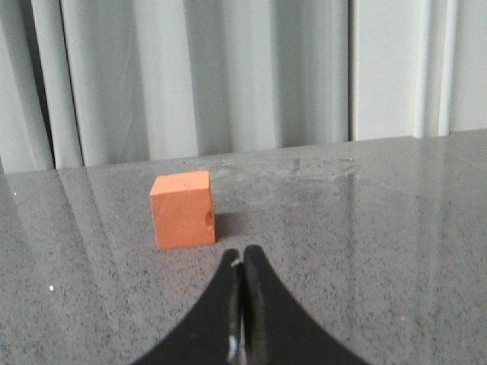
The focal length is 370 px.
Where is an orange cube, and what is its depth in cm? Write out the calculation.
Pixel: (181, 199)
Edges: (178, 173), (187, 245)
Size in the image = √((187 - 178)² + (245 - 173)²) = 73 px
Actual size ≈ 8.1 cm
Depth = focal length · actual size / size in the image = 370 · 8.1 / 73 = 41.1 cm
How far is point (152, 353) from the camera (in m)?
0.064
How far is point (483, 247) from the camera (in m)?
0.336
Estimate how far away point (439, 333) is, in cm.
24.4
